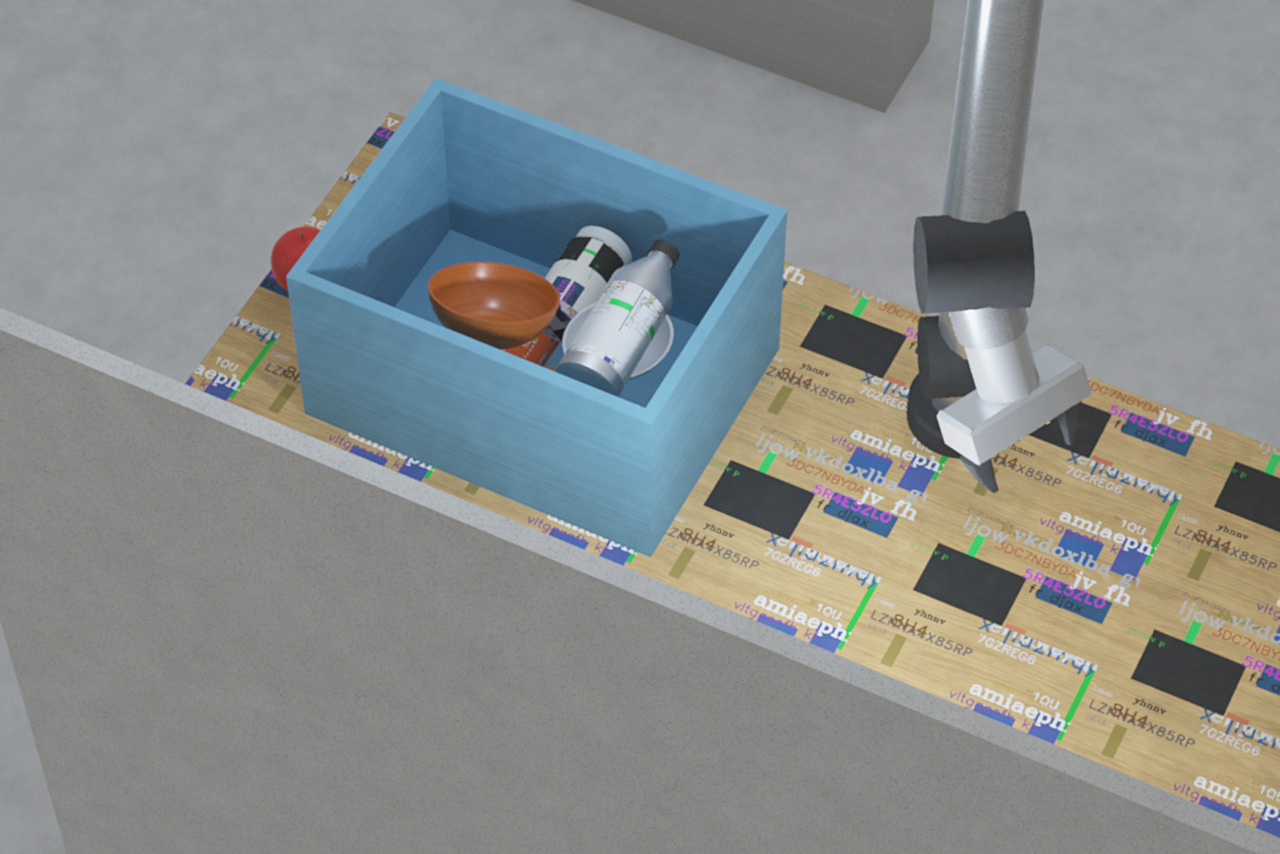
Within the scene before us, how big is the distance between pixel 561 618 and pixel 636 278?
59.4 cm

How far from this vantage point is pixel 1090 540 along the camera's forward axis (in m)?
3.162

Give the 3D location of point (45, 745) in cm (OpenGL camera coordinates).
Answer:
(-62.0, -33.2, -328.6)

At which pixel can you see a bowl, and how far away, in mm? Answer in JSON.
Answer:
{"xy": [493, 302], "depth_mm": 3208}

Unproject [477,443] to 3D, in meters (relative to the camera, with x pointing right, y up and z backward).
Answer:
(-0.162, -0.016, -3.143)

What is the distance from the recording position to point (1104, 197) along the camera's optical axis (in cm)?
453.5

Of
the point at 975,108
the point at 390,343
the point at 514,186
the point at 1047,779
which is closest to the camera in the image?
the point at 1047,779

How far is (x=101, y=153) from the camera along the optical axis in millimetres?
4583

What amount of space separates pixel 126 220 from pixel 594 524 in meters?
1.568

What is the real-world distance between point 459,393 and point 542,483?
0.130 m

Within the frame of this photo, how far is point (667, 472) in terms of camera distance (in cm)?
308.8

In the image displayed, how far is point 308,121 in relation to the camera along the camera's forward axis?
15.165 feet

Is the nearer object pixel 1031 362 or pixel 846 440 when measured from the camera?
pixel 1031 362

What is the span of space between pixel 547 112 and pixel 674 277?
1.397 metres

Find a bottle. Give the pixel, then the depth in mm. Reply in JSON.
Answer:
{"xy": [622, 322], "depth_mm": 3082}

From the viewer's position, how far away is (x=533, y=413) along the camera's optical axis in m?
3.055

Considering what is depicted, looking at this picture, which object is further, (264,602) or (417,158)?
(417,158)

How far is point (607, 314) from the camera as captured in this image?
3.087 meters

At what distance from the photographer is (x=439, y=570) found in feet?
8.653
